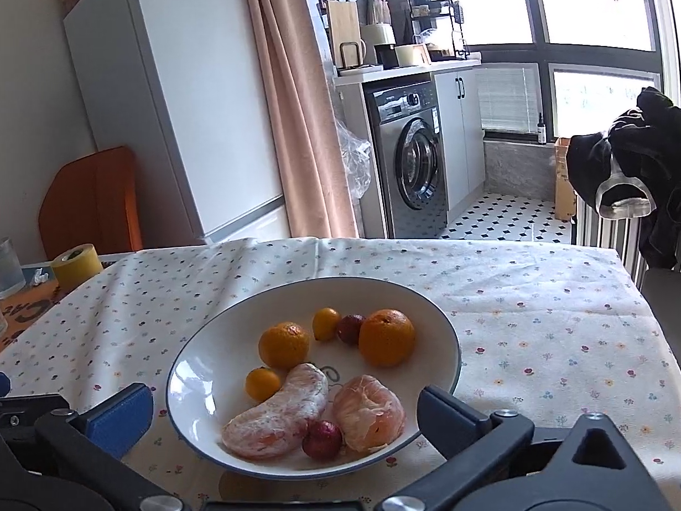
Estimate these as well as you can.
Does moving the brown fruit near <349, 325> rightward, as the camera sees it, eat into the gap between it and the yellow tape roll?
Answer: No
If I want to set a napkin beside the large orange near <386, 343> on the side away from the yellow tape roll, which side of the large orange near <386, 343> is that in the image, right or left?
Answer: Right
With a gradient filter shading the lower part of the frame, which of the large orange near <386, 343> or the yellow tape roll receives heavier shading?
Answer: The large orange
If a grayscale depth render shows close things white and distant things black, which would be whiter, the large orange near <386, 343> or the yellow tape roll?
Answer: The large orange
